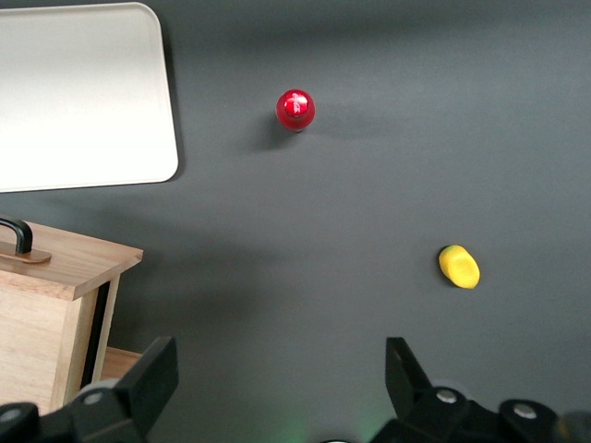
Q: The black handle sits on which side of the fingers, left or right?
A: left
Q: Forward distance along the gripper's pointing direction, fingertips to the black handle, in cm? A rough figure will do. Leave out the unit.
A: 19
Q: What's the image-vertical offset of the black handle from the gripper's line in the wrist camera, in cm? A rough figure will do. Leave out the unit. Use signs: + is down.
A: -2
